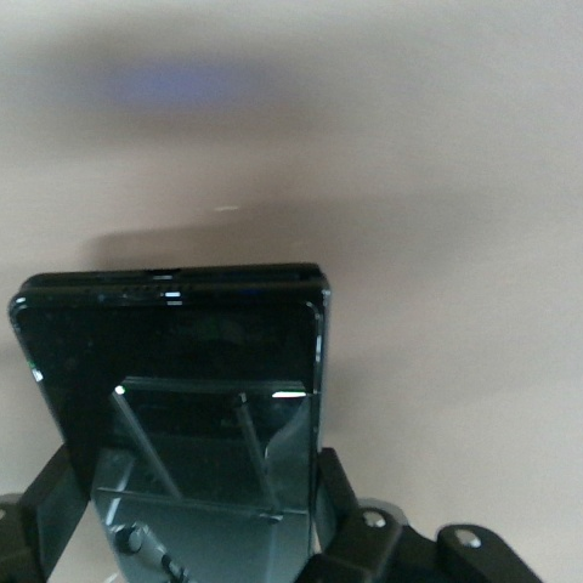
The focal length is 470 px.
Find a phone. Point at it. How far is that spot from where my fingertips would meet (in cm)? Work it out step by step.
Where the fingertips would meet: pixel (202, 464), depth ≈ 16.4 cm
Phone: pixel (177, 377), depth ≈ 11.7 cm
Forward = object depth - fingertip depth = 11.7 - 16.4 = -4.7 cm
Right of the fingertips ≈ -0.3 cm
Down from the fingertips ≈ -3.9 cm
Distance = √(forward² + right² + down²) = √((-4.7)² + (-0.3)² + (-3.9)²) = 6.1 cm
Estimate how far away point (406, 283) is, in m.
0.155
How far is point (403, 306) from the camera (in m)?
0.159
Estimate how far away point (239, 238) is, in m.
0.145
